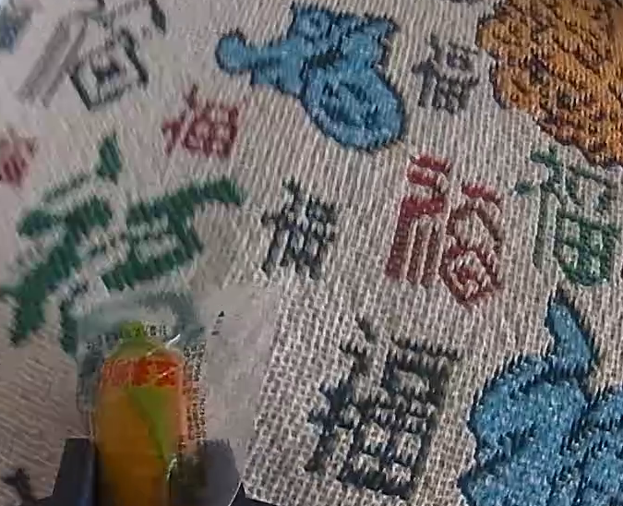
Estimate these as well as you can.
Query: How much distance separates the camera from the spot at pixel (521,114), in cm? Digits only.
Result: 16.0
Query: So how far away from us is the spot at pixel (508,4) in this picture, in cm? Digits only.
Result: 17.7
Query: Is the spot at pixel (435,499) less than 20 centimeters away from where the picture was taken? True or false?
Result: True.
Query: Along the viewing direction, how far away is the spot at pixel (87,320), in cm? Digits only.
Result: 13.3
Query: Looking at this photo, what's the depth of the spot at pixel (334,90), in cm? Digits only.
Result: 16.0
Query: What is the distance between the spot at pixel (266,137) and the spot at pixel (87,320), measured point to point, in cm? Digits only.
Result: 6.8
